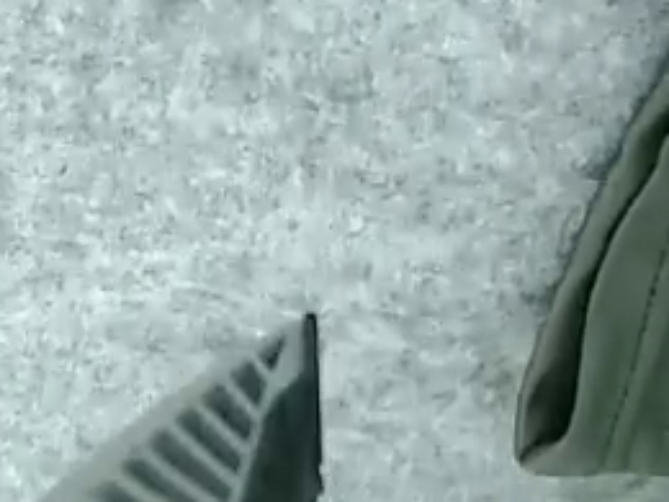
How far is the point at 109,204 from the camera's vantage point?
192mm

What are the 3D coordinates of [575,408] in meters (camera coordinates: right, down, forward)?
(0.043, 0.028, 0.208)

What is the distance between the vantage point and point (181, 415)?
0.368ft

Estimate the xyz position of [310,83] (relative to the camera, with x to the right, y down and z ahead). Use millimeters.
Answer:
(-4, -27, 185)

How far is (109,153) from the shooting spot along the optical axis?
0.618ft

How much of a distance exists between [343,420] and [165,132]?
0.207 ft

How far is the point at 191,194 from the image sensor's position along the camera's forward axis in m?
0.192

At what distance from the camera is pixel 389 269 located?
201 mm

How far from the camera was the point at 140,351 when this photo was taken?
20.4 centimetres

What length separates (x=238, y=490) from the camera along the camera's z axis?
0.103 m

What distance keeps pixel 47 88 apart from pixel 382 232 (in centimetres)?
5.9

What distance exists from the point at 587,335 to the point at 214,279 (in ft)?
0.211

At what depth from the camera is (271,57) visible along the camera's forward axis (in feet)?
0.599

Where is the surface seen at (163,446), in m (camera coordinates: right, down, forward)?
(-0.015, 0.017, 0.108)

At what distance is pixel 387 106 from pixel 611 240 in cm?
4.4

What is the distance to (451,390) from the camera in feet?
0.698

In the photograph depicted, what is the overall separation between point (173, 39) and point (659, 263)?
0.088 meters

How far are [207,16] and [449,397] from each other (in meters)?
0.082
